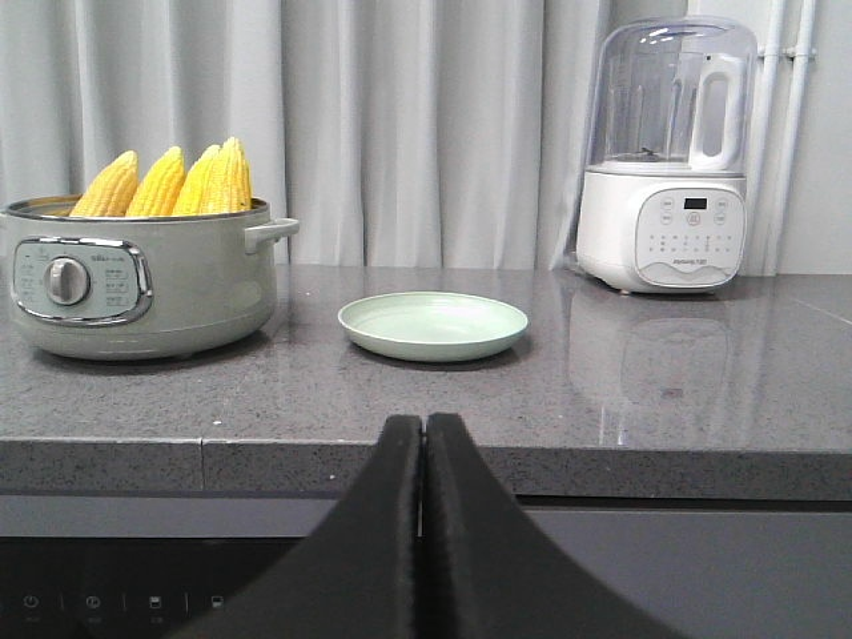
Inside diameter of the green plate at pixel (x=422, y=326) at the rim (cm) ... 18.8
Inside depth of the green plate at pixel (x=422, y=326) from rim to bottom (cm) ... 2.2
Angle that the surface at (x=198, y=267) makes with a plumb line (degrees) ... 5
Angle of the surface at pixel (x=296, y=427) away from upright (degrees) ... 90
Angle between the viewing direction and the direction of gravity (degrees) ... 74
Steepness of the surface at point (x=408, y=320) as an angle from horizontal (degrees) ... 7
